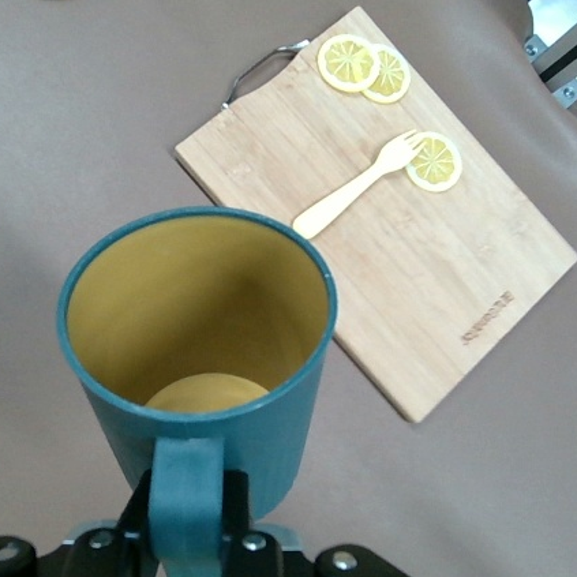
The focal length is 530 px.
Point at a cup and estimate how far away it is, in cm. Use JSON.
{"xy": [197, 315], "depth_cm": 19.8}
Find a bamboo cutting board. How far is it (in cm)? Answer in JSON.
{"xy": [438, 272], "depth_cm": 49.0}
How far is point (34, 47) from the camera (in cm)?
47.9
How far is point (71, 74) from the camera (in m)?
0.48
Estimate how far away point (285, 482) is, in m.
0.18
